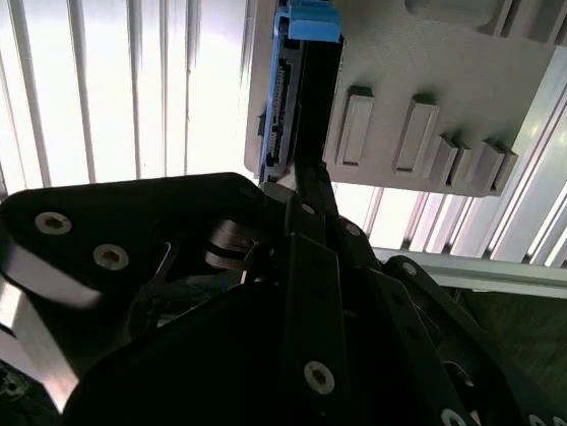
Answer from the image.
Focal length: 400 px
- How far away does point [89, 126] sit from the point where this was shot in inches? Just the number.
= 12.2
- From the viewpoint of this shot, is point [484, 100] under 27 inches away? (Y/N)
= Y.
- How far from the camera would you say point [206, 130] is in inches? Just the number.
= 12.3
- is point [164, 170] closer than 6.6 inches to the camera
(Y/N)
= N.
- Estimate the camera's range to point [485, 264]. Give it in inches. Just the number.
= 15.1
